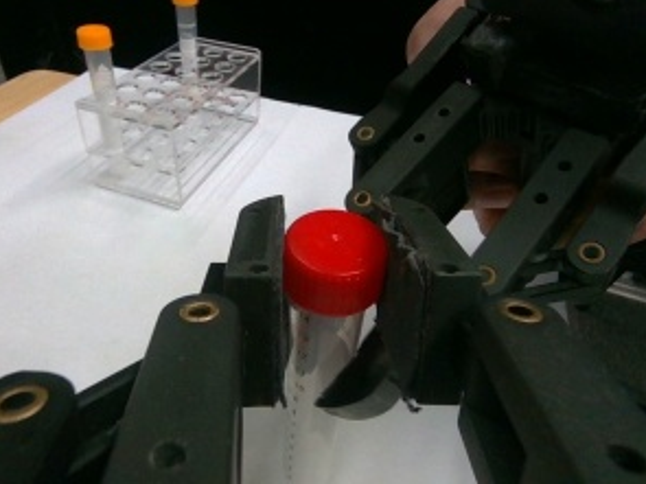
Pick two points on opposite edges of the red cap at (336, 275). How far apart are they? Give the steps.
True size ≈ 2.0 cm
Opposite edges: (336, 211), (336, 316)
Size in the image = 316 - 211 = 105 px
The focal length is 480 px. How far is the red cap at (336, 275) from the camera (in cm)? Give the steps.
Depth = focal length * true size / size in the image = 480 * 2.0 / 105 = 9.1 cm
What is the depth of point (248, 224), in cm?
8.8
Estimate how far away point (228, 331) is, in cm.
6.4
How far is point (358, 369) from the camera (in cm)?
10.0
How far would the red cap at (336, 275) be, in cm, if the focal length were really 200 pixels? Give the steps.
Depth = focal length * true size / size in the image = 200 * 2.0 / 105 = 3.8 cm
